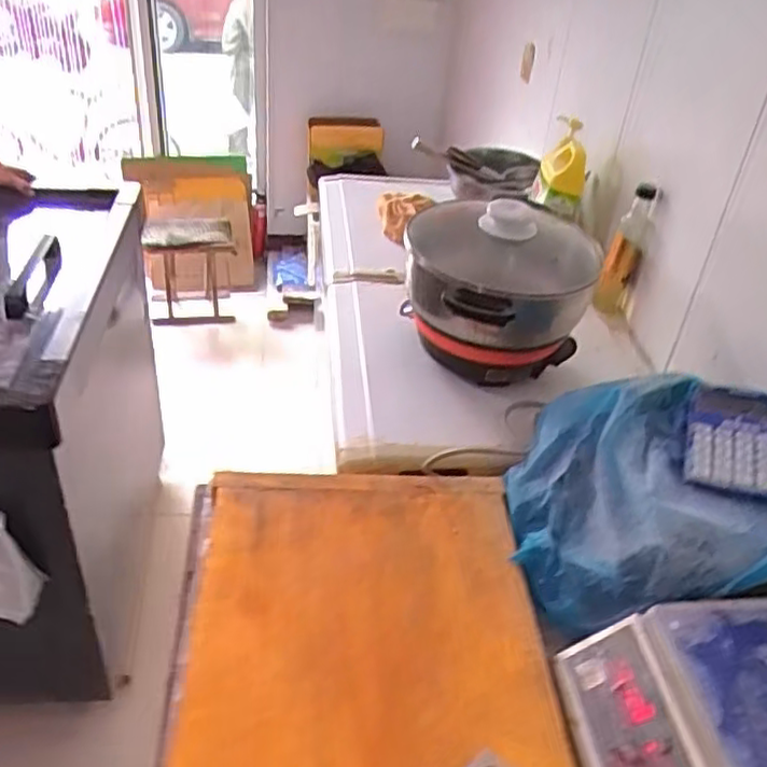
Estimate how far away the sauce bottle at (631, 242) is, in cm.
129.4
